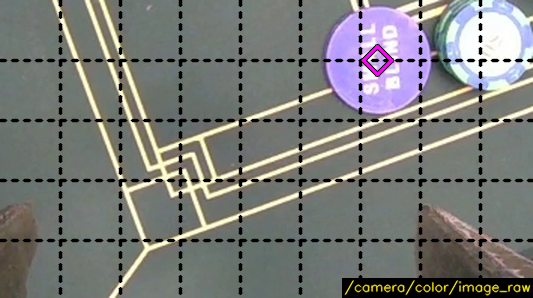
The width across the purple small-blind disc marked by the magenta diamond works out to 1.9 inches.
